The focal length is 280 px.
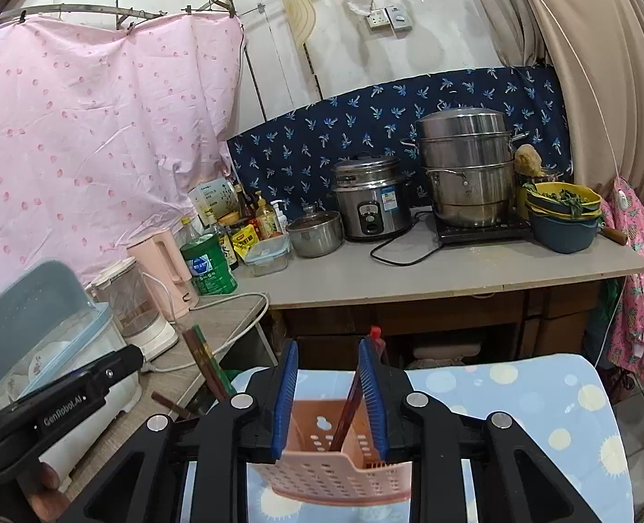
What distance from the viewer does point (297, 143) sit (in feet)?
3.633

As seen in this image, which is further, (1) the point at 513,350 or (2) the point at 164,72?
(2) the point at 164,72

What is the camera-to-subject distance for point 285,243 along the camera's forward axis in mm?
915

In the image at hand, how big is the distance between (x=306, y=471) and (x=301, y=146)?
3.689ft

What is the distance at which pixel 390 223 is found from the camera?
0.865 meters

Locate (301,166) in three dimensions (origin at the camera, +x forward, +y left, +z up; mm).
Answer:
(1159, 90, 408)

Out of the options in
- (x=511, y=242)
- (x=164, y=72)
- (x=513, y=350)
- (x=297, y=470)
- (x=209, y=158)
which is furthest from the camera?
(x=209, y=158)

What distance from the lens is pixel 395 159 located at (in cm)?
84.9

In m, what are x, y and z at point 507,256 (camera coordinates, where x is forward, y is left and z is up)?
(0.606, -0.471, 0.020)

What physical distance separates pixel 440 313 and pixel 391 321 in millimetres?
138

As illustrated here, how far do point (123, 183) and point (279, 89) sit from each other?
0.798 m

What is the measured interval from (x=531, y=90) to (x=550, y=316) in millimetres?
793

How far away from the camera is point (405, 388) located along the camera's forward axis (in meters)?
0.082

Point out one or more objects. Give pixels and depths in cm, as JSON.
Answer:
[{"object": "basket", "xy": [326, 469], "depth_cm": 20.7}, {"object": "red chopstick", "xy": [349, 405], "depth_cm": 21.8}]

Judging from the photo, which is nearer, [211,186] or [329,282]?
[329,282]

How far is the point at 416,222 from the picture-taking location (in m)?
0.986

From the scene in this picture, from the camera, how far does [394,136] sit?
3.195ft

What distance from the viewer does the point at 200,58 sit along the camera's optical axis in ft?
2.914
